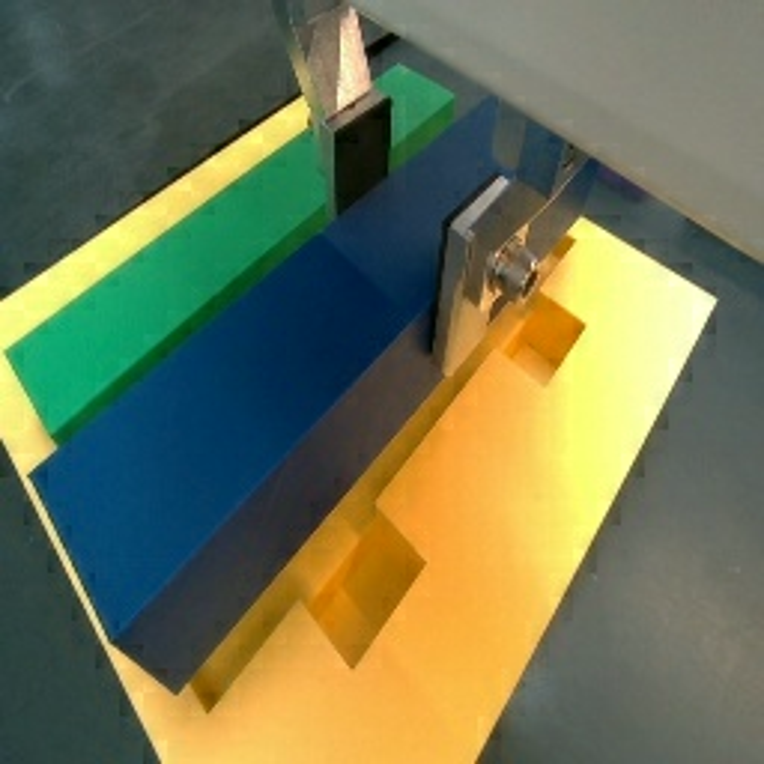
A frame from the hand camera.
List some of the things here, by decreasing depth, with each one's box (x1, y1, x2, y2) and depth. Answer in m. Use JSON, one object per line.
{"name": "green rectangular block", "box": [6, 66, 454, 442], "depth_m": 0.151}
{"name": "yellow slotted board", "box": [0, 221, 713, 764], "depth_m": 0.135}

